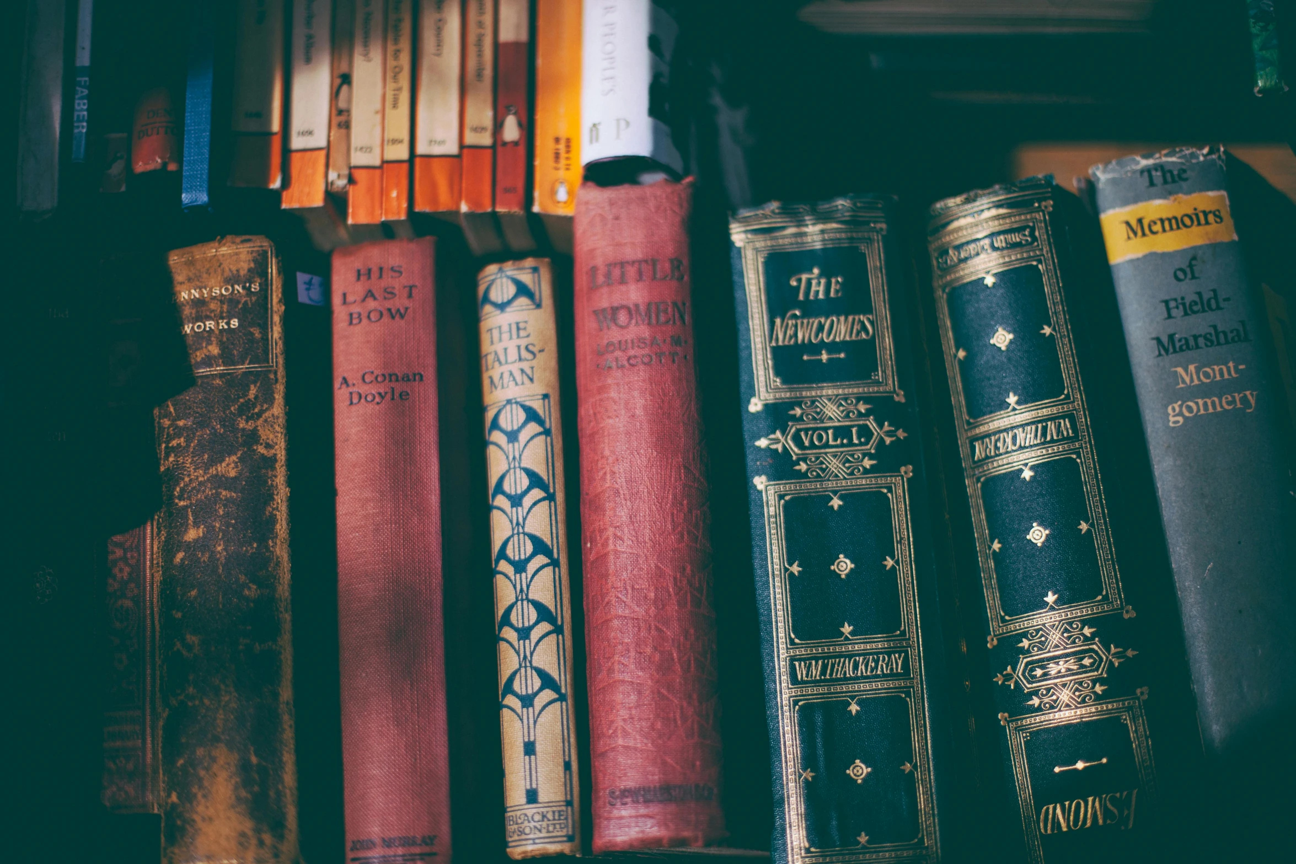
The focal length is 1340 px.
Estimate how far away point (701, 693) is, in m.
0.377
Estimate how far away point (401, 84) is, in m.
0.436
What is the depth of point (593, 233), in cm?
41.5
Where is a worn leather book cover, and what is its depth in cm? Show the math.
Pixel: (647, 527)
Endpoints: (631, 186), (657, 843)
Size in pixels = sqrt((657 - 631)^2 + (843 - 186)^2) = 658 px
Physical size ≈ 19.0 cm
Distance = focal length * physical size / size in pixels = 1340 * 19.0 / 658 = 38.7 cm
